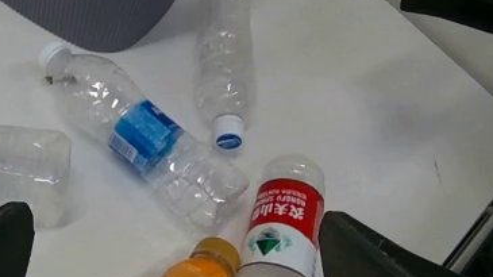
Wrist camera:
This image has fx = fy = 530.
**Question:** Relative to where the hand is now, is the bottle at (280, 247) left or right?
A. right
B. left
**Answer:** A

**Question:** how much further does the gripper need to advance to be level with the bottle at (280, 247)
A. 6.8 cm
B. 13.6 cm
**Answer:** B

